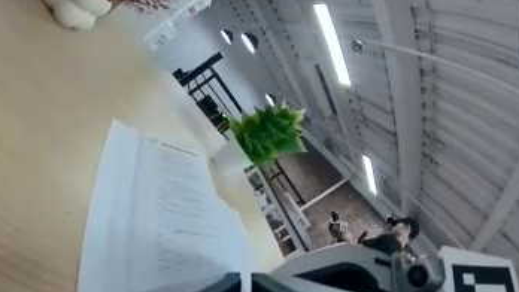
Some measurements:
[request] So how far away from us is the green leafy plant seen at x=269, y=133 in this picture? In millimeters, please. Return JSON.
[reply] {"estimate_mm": 625}
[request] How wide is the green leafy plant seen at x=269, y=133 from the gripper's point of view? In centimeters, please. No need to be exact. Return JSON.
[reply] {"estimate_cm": 18}
